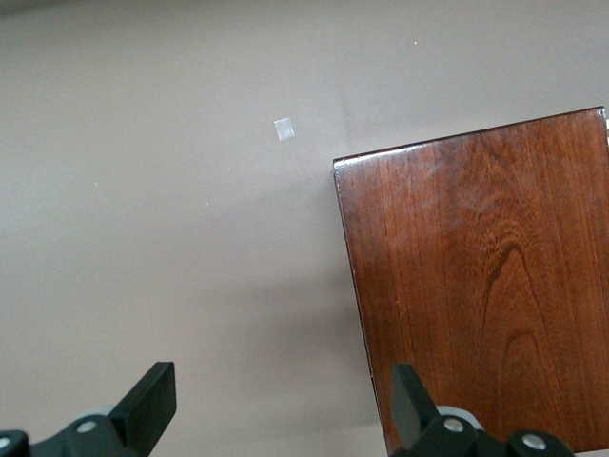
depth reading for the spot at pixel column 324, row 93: 0.549 m
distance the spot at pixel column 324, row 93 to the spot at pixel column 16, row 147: 0.495 m
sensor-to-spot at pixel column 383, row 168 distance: 0.355 m
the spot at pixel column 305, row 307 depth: 0.587 m
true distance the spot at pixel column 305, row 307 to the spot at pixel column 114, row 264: 0.318 m
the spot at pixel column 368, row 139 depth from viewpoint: 0.553 m
